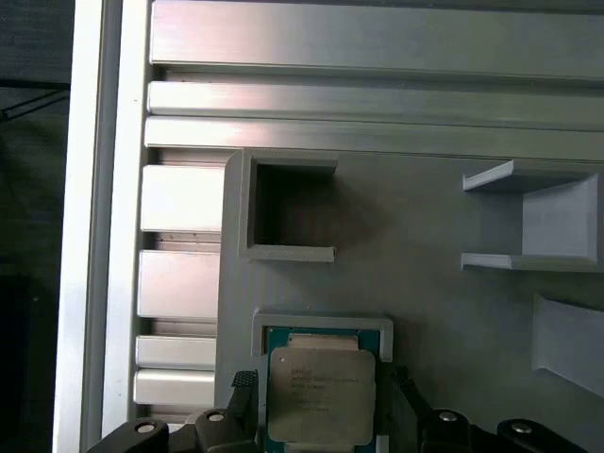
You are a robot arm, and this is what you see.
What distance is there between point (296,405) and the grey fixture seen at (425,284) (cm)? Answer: Straight line: 7.5cm.
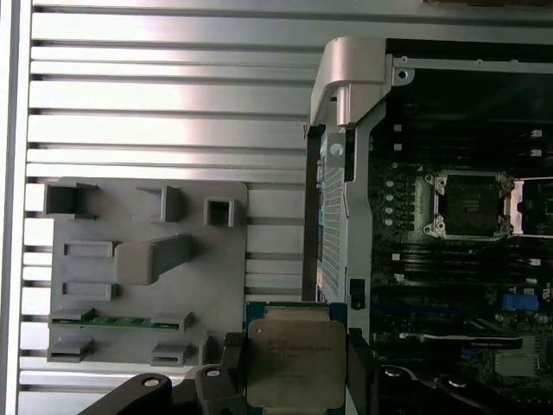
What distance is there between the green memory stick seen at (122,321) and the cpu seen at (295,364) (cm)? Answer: Straight line: 28.7cm.
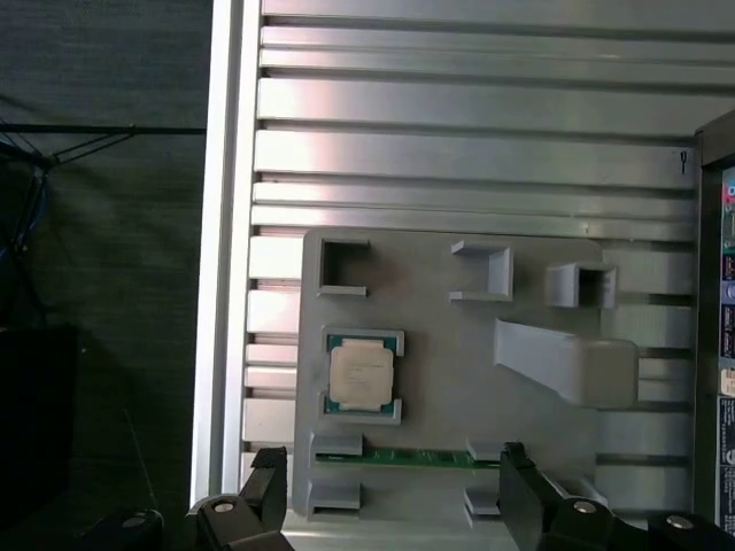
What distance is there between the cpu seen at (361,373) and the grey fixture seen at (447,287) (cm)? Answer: Straight line: 8.7cm.
